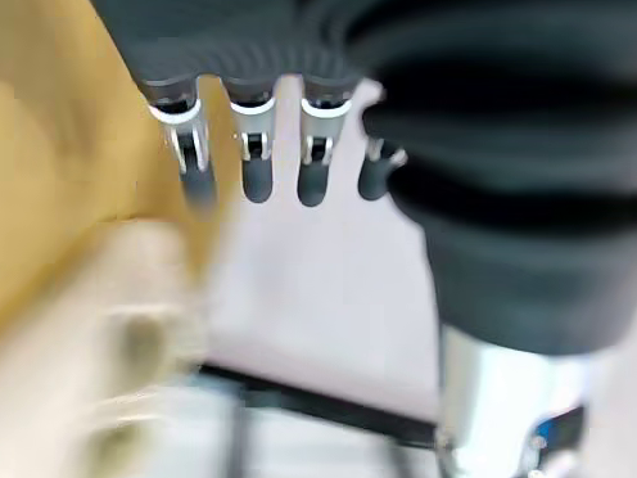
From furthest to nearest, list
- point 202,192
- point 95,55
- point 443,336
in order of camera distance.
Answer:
point 95,55 > point 202,192 > point 443,336

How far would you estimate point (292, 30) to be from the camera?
64 millimetres

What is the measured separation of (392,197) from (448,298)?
0.070 feet

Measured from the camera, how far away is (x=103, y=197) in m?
0.227

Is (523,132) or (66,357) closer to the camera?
(523,132)

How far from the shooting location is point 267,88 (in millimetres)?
107

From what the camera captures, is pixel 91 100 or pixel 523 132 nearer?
pixel 523 132

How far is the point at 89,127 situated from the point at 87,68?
0.092 feet

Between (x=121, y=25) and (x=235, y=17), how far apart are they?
0.069 feet

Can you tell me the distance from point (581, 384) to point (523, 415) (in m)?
0.011

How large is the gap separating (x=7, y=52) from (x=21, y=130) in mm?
31

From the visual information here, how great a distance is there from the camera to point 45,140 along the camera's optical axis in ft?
0.607

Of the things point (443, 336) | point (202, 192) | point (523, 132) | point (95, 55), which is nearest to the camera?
point (523, 132)

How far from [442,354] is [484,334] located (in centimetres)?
1.4

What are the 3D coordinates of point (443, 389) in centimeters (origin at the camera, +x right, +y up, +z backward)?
(2.5, -3.0, -7.8)

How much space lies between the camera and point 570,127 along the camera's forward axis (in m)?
0.046

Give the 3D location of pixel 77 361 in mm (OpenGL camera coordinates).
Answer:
(-117, -60, -187)

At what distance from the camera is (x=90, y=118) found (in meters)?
0.205

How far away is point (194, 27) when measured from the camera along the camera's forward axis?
6.9cm

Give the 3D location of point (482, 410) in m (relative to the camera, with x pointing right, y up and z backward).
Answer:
(0.030, -0.032, -0.073)

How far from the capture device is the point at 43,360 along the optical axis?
0.583ft

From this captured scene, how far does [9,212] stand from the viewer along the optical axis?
175 mm

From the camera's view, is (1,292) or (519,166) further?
(1,292)
